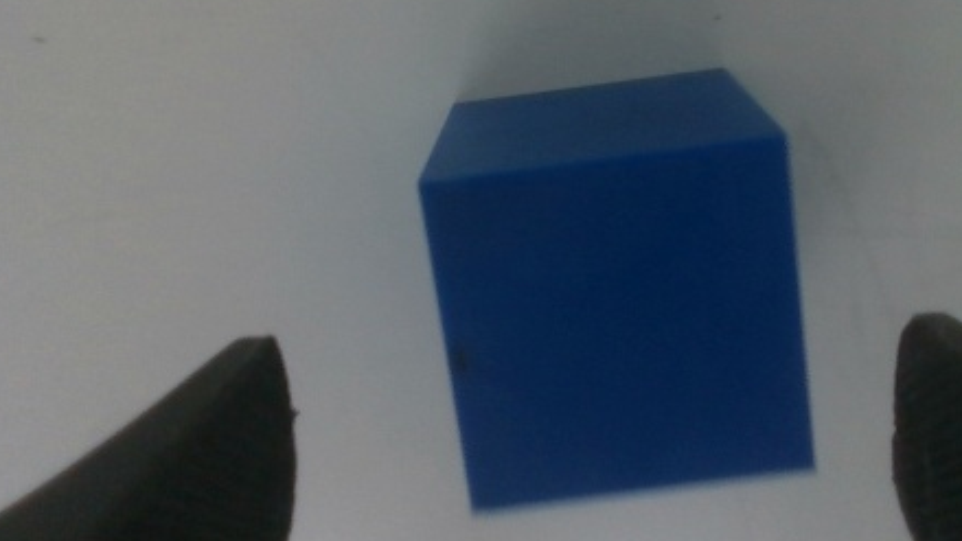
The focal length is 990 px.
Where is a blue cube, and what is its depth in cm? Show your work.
Location: (619, 283)
Edge pixels: (438, 310), (797, 265)
Apparent size = √((797 - 438)² + (310 - 265)²) = 362 px
True size ≈ 5.0 cm
Distance = focal length × true size / apparent size = 990 × 5.0 / 362 = 13.7 cm
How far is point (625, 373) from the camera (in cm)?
13.8
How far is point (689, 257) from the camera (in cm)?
13.4
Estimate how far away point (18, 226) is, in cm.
18.1
